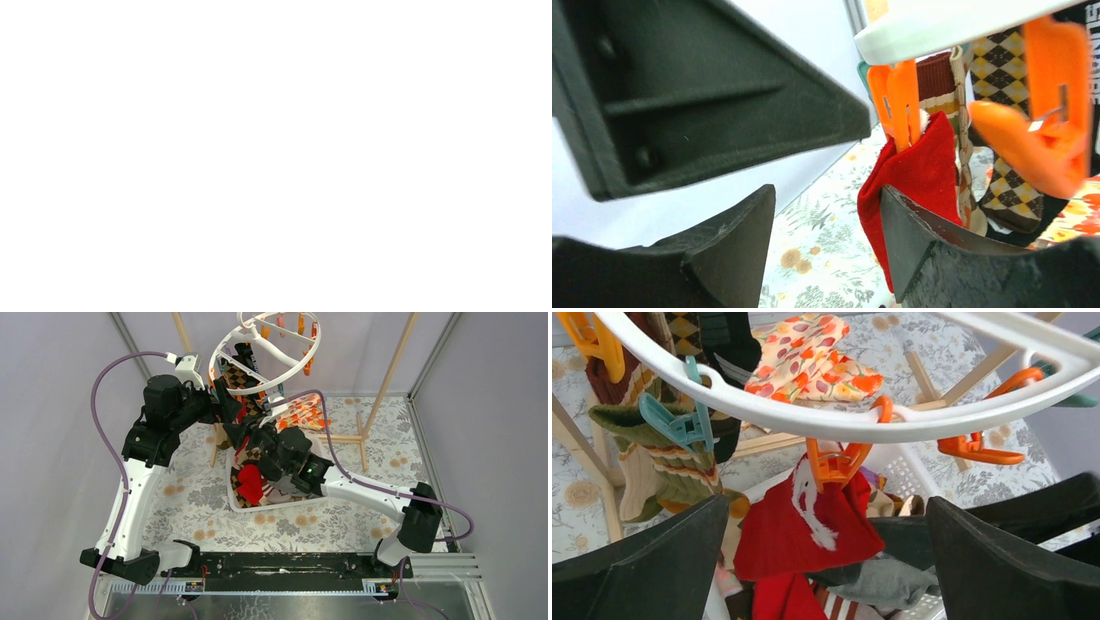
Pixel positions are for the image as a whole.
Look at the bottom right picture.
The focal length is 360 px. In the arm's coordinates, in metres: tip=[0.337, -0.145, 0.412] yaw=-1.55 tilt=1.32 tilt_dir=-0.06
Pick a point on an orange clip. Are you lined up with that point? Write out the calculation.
Orange clip: at (837, 466)
Where the gripper would land, going straight down: (740, 585)
Offset right in the image ≈ 0.009 m
Offset up in the image ≈ 0.023 m
Image right, in the arm's axes = (cos(yaw), sin(yaw)) = (cos(-1.55), sin(-1.55)) = (0.021, -1.000)
Image up, in the arm's axes = (-sin(yaw), cos(yaw)) = (1.000, 0.021)
Move = offset right × image right + offset up × image up = 0.009 × (0.021, -1.000) + 0.023 × (1.000, 0.021) = (0.023, -0.009) m
Goal = tip + move = (0.337, -0.145) + (0.023, -0.009) = (0.360, -0.154) m
Length of the move = √(0.023² + (-0.009)²) = 0.025 m
Lined up (within 0.02 m)? 0.025 ≥ 0.02, so no
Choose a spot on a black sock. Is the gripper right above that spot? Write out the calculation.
Black sock: at (727, 313)
Where the gripper would land, going straight down: (740, 585)
Offset right in the image ≈ -0.061 m
Offset up in the image ≈ 0.248 m
Image right, in the arm's axes = (cos(yaw), sin(yaw)) = (cos(-1.55), sin(-1.55)) = (0.021, -1.000)
Image up, in the arm's axes = (-sin(yaw), cos(yaw)) = (1.000, 0.021)
Move = offset right × image right + offset up × image up = -0.061 × (0.021, -1.000) + 0.248 × (1.000, 0.021) = (0.247, 0.066) m
Goal = tip + move = (0.337, -0.145) + (0.247, 0.066) = (0.584, -0.079) m
Length of the move = √(0.247² + 0.066²) = 0.256 m
Lined up (within 0.02 m)? 0.256 ≥ 0.02, so no
